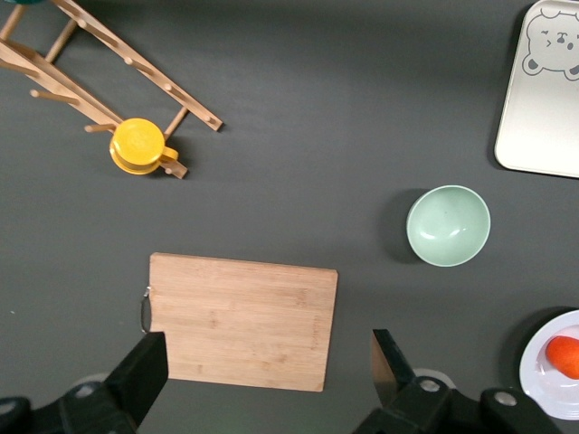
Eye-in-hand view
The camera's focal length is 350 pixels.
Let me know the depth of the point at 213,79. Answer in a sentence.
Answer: The point at 213,79 sits about 57.4 centimeters away.
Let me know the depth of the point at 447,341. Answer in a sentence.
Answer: The point at 447,341 sits about 65.7 centimeters away.
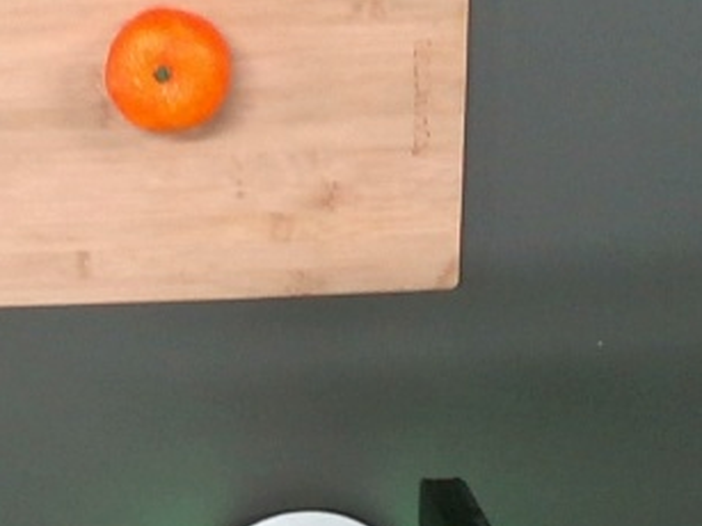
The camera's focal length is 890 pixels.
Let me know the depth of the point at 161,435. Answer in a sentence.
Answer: The point at 161,435 sits about 58.8 centimeters away.
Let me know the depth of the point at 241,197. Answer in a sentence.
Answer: The point at 241,197 sits about 53.3 centimeters away.
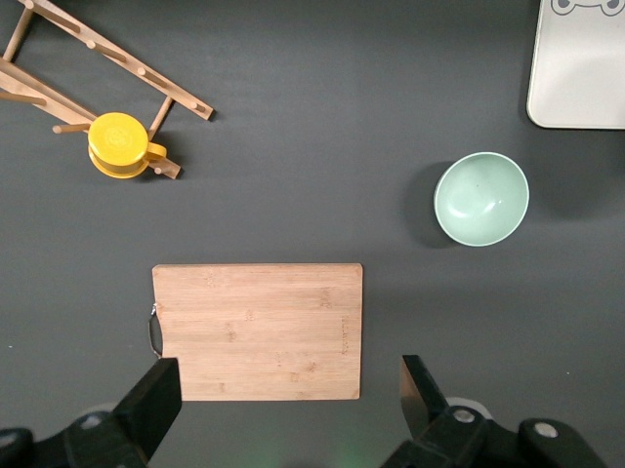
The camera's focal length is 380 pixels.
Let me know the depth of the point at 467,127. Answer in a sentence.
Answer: The point at 467,127 sits about 56.4 centimeters away.
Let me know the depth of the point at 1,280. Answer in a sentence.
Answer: The point at 1,280 sits about 60.6 centimeters away.
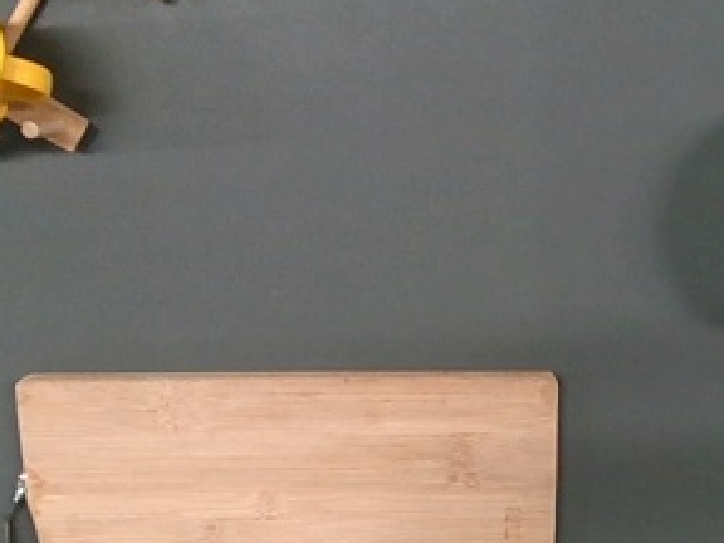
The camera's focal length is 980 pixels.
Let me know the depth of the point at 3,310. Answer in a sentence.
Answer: The point at 3,310 sits about 61.1 centimeters away.
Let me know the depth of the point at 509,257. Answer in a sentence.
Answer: The point at 509,257 sits about 58.6 centimeters away.
